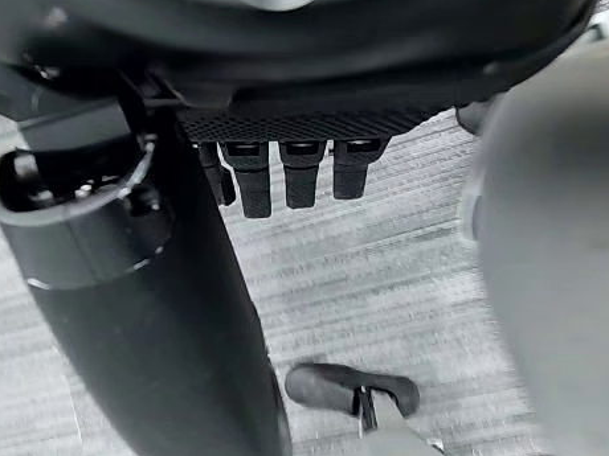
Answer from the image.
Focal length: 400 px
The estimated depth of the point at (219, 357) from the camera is 0.072 meters.
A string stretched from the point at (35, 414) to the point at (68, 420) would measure 0.062 meters.
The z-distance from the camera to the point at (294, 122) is 0.077 meters.
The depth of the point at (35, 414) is 0.607 meters.
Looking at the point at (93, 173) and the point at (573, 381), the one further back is the point at (573, 381).
